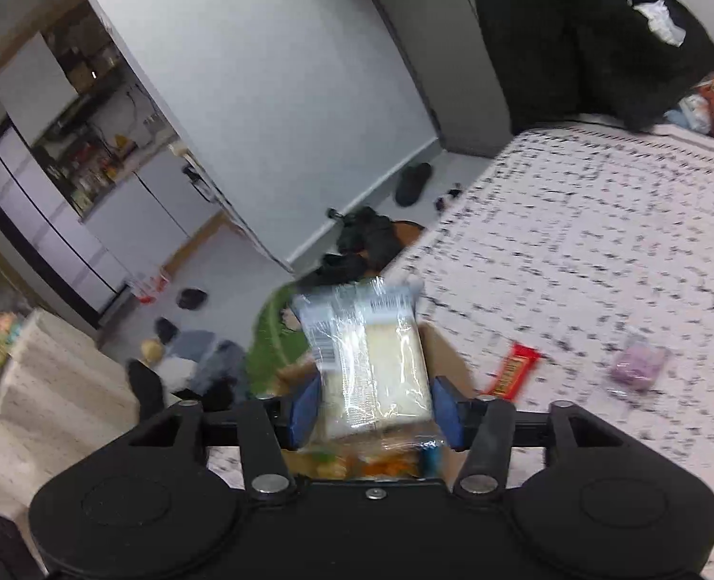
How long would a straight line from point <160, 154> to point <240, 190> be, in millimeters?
~1246 millimeters

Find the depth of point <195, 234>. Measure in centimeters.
Depth: 227.6 centimeters.

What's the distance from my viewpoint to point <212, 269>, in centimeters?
Point <212, 269> sits about 192.6 centimeters away.

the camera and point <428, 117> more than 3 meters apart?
No.

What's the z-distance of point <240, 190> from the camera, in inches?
About 47.6 inches.

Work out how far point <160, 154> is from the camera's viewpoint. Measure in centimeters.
About 194.0 centimeters from the camera.

